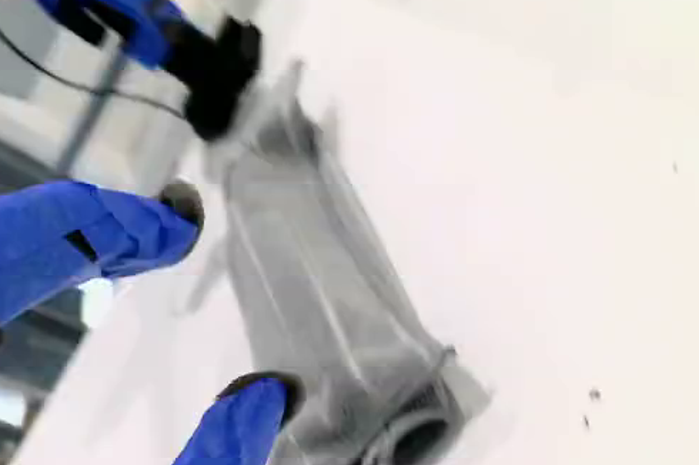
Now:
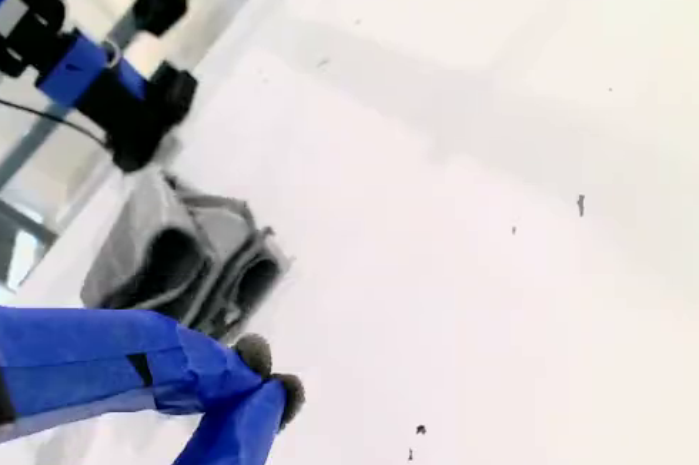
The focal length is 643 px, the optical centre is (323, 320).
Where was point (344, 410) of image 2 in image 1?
[497, 374]
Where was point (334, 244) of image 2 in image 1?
[454, 198]
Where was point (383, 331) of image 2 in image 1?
[529, 289]
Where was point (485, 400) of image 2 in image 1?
[668, 357]
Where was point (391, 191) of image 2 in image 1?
[514, 135]
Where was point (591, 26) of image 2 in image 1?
out of view
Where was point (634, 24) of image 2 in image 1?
out of view
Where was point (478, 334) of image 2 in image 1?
[649, 286]
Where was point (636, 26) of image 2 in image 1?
out of view
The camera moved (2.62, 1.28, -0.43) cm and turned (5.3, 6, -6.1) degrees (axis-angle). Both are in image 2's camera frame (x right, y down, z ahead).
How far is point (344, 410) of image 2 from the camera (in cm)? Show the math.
Same point in image 1: (497, 374)
Lens distortion: small
Without the rotation = (497, 374) rotated by (-5.3, -6, 6.1) degrees = (419, 447)
Disparity in x = 419 - 344 = 75 px
Pixels from centre = 419 - 323 = 96 px
Depth = (focal length · move right - pixels from centre · move ahead) / disparity = (643 · 2.62 - 96 · (-0.43)) / 75 = (1684.66 - (-41.28)) / 75 = 1725.94 / 75 = 23.0 cm
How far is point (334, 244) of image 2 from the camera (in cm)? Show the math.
Same point in image 1: (454, 198)
Lens distortion: small
Without the rotation = (454, 198) rotated by (-5.3, -6, 6.1) degrees = (393, 271)
Disparity in x = 393 - 334 = 59 px
Pixels from centre = 393 - 323 = 70 px
Depth = (focal length · move right - pixels from centre · move ahead) / disparity = (643 · 2.62 - 70 · (-0.43)) / 59 = (1684.66 - (-30.1)) / 59 = 1714.76 / 59 = 29.1 cm
